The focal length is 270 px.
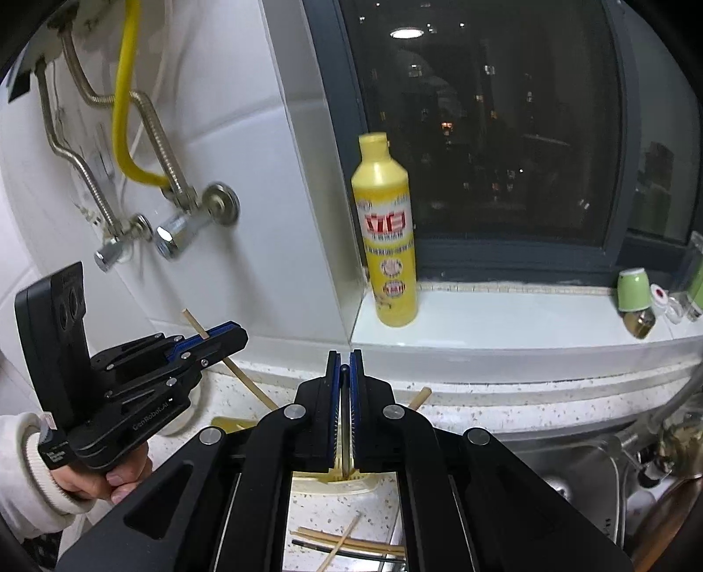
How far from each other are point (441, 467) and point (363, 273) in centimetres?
37.2

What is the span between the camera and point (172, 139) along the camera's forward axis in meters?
0.213

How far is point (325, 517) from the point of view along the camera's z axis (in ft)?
0.941

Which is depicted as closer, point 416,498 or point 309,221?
point 416,498

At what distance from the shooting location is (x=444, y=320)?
0.361 m

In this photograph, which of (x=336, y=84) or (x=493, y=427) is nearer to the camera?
(x=336, y=84)

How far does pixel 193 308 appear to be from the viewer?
1.364 ft

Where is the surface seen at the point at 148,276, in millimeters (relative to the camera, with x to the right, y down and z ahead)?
(-360, -32, 396)

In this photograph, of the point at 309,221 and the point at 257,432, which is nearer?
the point at 257,432

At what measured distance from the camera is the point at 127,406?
0.097 m

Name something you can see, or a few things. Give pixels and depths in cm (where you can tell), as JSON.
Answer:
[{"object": "slanted chopstick", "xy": [246, 381]}, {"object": "thin dark chopstick", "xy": [346, 396]}, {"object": "yellow dish-soap bottle", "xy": [389, 238], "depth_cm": 27.4}, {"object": "speckled counter", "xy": [483, 409], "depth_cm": 36.5}]

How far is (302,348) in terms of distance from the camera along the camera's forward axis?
40.0cm

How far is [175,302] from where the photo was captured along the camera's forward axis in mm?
424

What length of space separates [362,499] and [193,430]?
349 millimetres

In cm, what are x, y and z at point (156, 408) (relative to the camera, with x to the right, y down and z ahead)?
(-9.6, 5.7, 10.3)

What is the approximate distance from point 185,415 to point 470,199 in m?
0.589

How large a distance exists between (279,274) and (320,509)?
0.335 m

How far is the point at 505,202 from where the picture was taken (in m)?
0.303
